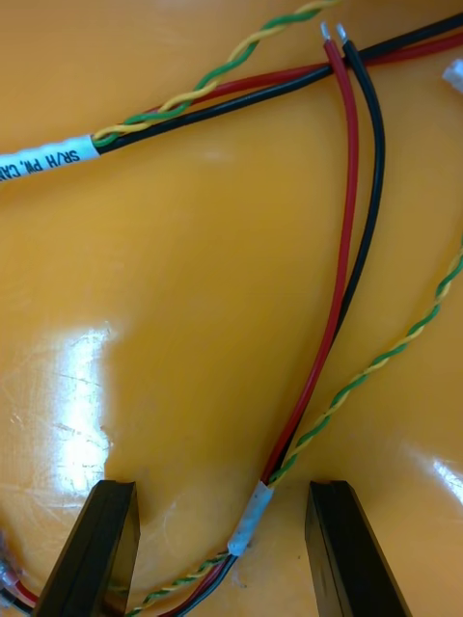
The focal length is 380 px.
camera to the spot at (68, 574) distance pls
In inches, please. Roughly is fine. 3
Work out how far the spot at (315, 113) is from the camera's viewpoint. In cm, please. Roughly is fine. 7
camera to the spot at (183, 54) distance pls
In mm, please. 72
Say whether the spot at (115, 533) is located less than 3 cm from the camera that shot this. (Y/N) N
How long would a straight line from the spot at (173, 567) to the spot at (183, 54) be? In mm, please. 129
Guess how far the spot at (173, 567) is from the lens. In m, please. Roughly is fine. 0.11
